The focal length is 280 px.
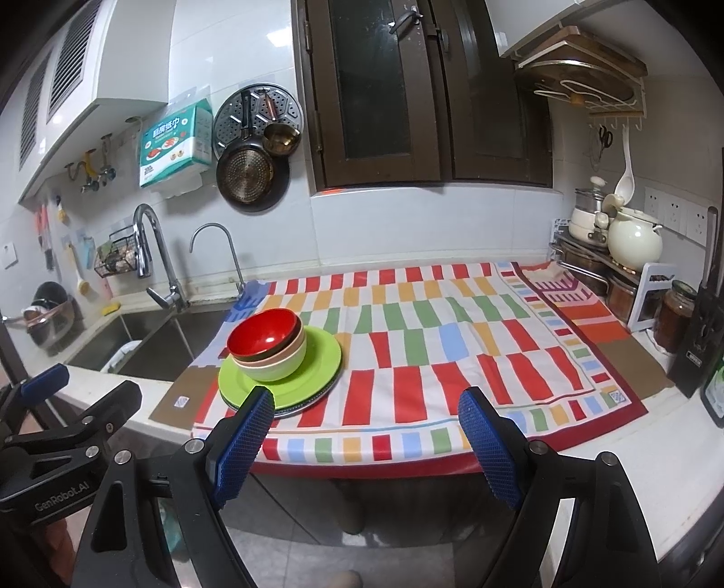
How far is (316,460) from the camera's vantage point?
1.060 feet

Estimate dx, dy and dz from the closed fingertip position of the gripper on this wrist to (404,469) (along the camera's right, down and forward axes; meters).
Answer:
(0.047, 0.166, 0.187)

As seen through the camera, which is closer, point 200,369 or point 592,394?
point 592,394

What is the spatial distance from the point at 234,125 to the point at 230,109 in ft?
0.19

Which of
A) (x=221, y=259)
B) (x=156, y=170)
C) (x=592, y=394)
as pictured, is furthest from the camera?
(x=221, y=259)

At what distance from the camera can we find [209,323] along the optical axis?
2.297 feet

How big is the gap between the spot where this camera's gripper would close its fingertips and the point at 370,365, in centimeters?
33.5

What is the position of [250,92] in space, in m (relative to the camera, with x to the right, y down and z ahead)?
(-0.322, -0.607, 0.549)

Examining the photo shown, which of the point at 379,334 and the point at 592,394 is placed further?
the point at 379,334

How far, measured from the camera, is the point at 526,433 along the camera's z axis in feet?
0.95

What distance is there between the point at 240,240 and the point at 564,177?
103.1cm

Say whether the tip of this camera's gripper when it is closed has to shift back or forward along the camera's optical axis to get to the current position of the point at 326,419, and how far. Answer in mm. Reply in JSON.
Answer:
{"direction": "forward", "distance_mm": 236}

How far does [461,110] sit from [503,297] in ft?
1.83

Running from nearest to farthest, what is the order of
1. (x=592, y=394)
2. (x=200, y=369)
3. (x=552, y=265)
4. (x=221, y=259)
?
(x=592, y=394)
(x=200, y=369)
(x=552, y=265)
(x=221, y=259)

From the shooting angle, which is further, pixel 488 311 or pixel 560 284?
pixel 560 284

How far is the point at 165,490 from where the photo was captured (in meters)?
0.05

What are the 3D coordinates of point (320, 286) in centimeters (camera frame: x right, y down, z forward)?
(-12.7, -6.7, 76.5)

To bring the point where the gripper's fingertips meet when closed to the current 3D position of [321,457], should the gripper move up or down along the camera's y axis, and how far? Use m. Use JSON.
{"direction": "down", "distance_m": 0.152}

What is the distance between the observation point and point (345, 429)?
0.35 meters

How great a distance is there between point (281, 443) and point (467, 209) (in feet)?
2.36

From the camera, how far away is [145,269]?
1.730ft

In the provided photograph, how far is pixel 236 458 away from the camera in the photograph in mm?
73

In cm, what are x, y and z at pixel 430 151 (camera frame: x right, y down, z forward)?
(16.2, -40.4, 61.3)

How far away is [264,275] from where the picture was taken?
83.1 cm

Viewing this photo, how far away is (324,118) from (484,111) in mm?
476

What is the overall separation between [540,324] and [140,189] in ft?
4.18

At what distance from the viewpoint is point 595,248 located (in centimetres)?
53.1
